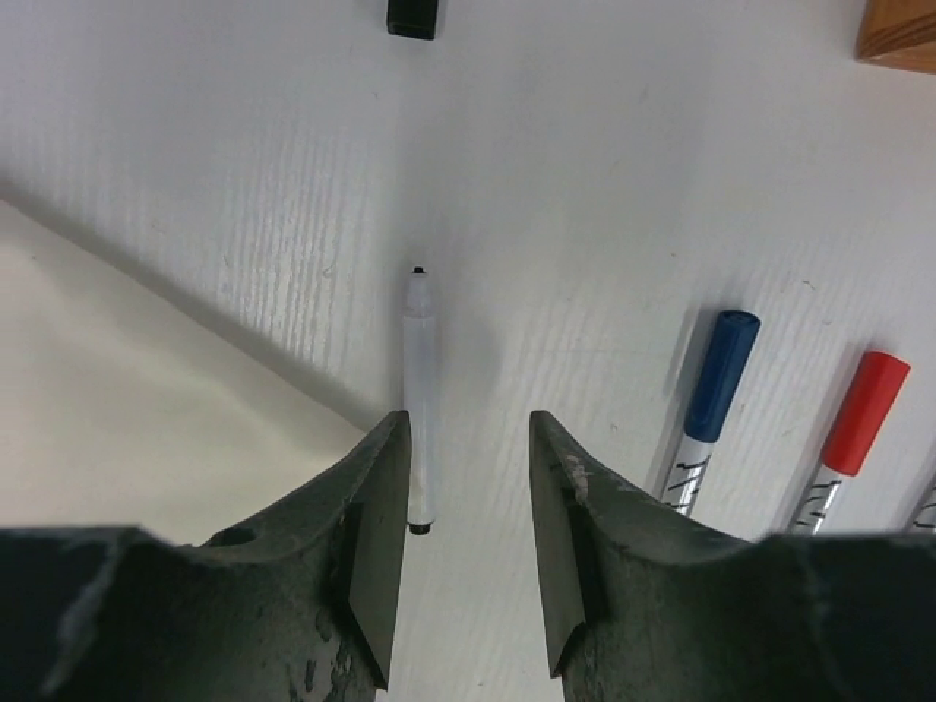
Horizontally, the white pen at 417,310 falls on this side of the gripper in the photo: left
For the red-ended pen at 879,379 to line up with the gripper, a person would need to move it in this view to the left.
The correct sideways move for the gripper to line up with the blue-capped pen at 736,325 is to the right.
